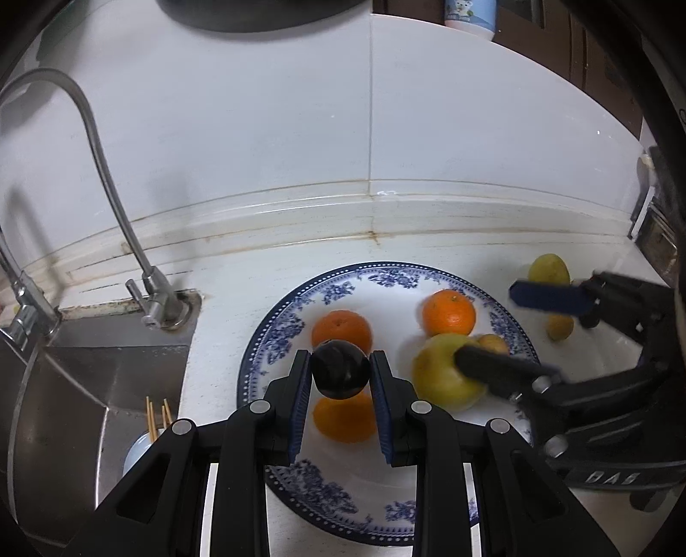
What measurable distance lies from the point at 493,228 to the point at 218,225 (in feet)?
1.116

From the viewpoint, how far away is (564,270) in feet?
0.625

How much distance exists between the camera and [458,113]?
21.1cm

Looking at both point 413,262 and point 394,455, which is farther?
point 413,262

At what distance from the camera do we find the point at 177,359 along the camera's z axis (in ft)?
0.640

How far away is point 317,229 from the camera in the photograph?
281 millimetres

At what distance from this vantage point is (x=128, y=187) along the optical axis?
21.0 cm

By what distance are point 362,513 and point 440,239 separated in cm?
28.2

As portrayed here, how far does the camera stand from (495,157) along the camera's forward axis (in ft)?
0.815

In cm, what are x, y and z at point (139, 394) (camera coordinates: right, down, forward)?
(-17.8, 9.1, 17.0)

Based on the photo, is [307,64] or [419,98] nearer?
[307,64]

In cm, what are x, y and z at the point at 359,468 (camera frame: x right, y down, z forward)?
(1.1, 10.2, 12.7)

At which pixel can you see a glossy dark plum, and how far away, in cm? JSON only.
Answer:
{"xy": [340, 374], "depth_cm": 10.7}

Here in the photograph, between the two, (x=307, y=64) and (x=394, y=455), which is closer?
(x=394, y=455)

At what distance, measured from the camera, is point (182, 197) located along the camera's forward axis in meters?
0.239

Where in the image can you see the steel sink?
[86, 377]

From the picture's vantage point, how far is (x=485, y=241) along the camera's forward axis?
0.289 meters

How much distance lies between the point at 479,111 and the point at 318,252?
24.3cm

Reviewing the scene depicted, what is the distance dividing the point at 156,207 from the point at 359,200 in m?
0.233
